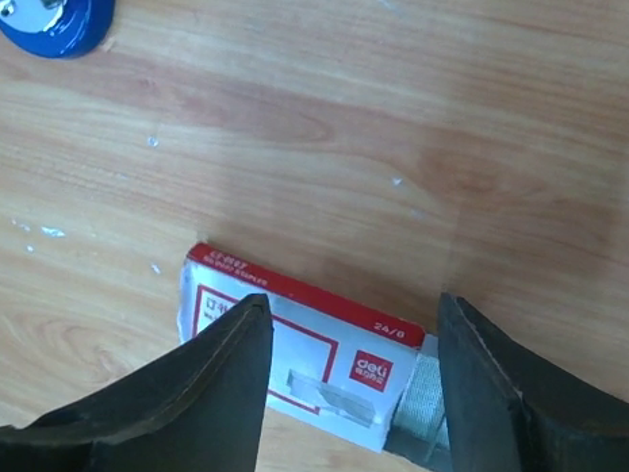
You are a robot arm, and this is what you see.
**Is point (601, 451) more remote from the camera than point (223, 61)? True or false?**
false

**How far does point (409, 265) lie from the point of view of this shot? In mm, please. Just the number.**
149

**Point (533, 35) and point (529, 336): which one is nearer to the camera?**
point (533, 35)

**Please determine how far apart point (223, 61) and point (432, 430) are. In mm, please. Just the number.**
111

